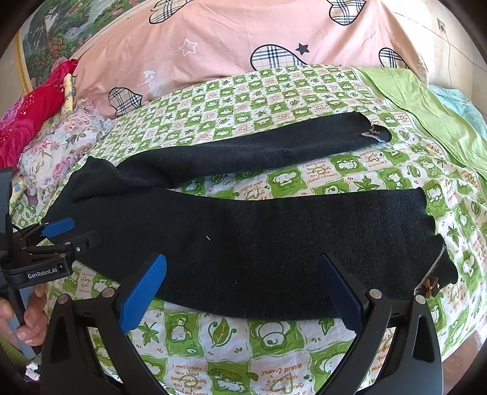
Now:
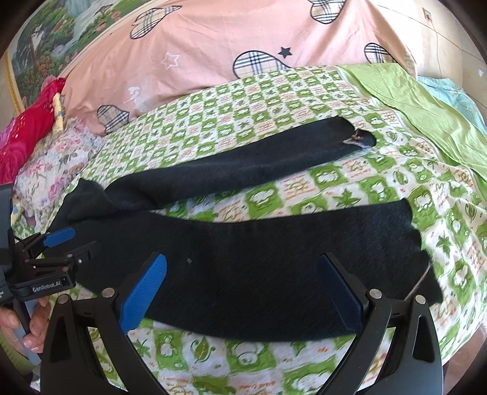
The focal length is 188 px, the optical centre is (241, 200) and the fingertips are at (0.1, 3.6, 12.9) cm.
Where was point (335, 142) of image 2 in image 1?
[353, 134]
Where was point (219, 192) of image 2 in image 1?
[240, 173]
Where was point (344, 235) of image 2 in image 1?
[367, 216]
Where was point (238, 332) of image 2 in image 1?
[262, 312]
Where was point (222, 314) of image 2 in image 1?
[245, 293]
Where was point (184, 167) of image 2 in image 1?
[204, 146]
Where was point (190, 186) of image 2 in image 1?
[209, 165]
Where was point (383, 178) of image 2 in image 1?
[398, 170]
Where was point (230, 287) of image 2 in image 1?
[255, 264]
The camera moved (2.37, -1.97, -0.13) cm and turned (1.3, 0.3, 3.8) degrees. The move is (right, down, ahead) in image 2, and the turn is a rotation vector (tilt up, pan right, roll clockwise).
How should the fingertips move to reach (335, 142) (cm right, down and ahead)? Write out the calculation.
Match in image 1: (353, 134)
Lens distortion: too large to triangulate
Estimated depth ≈ 22.7 cm
Right of the camera ≈ 13.0 cm
Down from the camera ≈ -8.0 cm
From the fingertips = (right, down, depth) - fingertips = (13.0, -8.0, 22.7) - (0.1, 3.6, 12.9) = (12.9, -11.6, 9.8) cm
Between the fingers? no
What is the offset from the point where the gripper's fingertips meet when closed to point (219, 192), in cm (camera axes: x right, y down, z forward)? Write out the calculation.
Match in image 1: (240, 173)
Lens distortion: small
With the camera's turn undone = (240, 173) rotated by (-1.3, -0.3, -3.8) degrees = (237, 177)
Shift in x = 237 - 219 = 18 px
Pixels from centre = 237 - 241 = -4 px
Depth = (focal length × move right - pixels from centre × move ahead) / shift = (188 × 2.37 - (-4) × (-0.13)) / 18 = (445.56 - 0.52) / 18 = 445.04 / 18 = 24.7 cm
Right of the camera = (x - centre x) × depth / focal length = (219 - 241) × 24.7 / 188 = -2.9 cm
Down from the camera = (y - centre y) × depth / focal length = (192 - 200) × 24.7 / 188 = -1.1 cm
From the fingertips = (right, down, depth) - fingertips = (-2.9, -1.1, 24.7) - (0.1, 3.6, 12.9) = (-3.0, -4.7, 11.8) cm
Between the fingers? no
